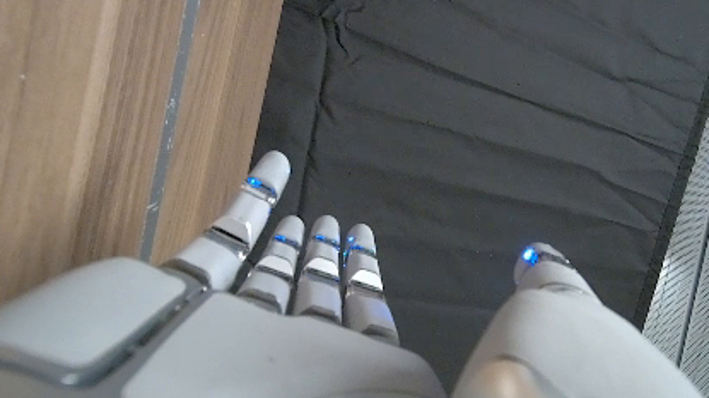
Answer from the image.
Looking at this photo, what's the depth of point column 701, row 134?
72.9cm, roughly.
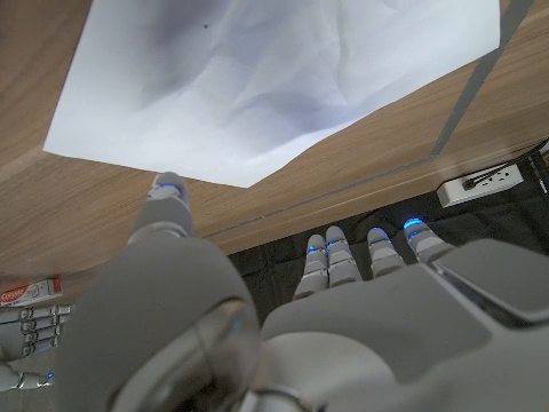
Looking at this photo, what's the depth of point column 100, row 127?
19.7cm, roughly.
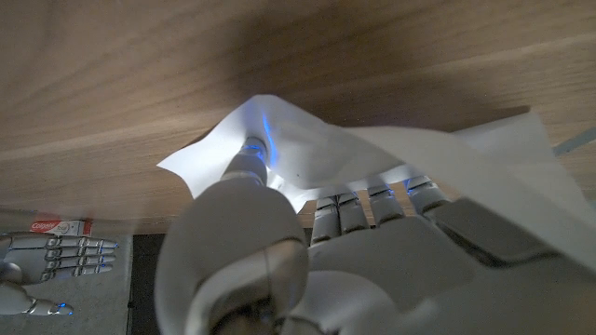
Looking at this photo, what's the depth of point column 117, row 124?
10.4cm, roughly.
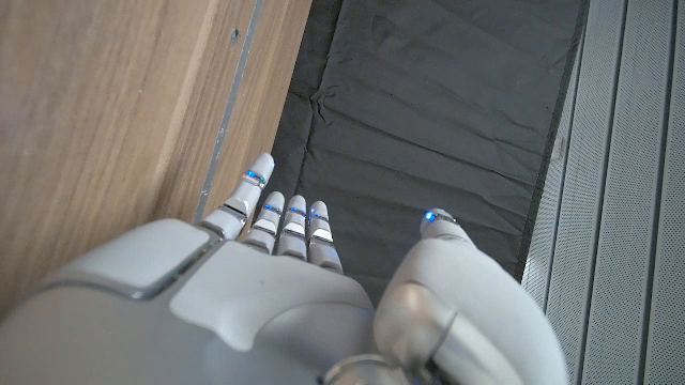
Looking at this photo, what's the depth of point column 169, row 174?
18.5cm, roughly.
